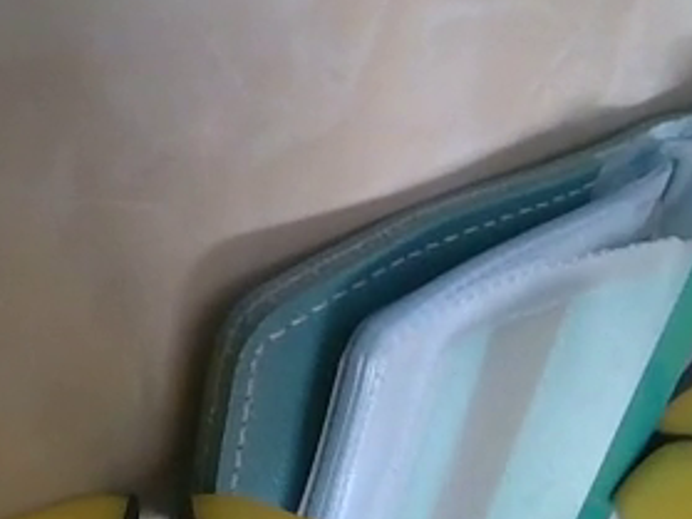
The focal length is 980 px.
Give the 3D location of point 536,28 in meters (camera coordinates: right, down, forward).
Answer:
(0.019, -0.024, 0.104)

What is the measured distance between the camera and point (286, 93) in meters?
0.079

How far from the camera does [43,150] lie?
6.3 centimetres

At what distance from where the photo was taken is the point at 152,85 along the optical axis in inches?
2.68

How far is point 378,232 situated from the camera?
0.098 m

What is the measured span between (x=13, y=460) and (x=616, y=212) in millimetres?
77

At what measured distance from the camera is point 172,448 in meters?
0.094

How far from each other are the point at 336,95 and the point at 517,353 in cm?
4.5

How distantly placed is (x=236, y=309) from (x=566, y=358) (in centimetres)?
5.3

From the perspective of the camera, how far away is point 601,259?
0.121 metres

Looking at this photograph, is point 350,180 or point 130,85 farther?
point 350,180

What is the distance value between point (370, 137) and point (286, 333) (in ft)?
0.064

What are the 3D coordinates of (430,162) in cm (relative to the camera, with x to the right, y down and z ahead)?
(0.8, -1.0, 10.2)

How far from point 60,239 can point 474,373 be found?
5.6 cm

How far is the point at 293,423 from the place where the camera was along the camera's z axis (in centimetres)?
9.7

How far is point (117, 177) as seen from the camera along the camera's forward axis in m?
0.070

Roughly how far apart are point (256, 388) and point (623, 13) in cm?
6.2

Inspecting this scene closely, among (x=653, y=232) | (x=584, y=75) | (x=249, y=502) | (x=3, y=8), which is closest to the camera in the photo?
(x=3, y=8)

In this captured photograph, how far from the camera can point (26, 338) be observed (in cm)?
7.1

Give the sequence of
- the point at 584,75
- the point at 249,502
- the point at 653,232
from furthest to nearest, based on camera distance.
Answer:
the point at 653,232 > the point at 584,75 > the point at 249,502

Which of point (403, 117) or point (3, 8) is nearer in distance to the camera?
point (3, 8)

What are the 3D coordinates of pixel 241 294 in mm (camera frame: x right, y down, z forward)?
(-10, 3, 89)

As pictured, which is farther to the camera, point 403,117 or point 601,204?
point 601,204
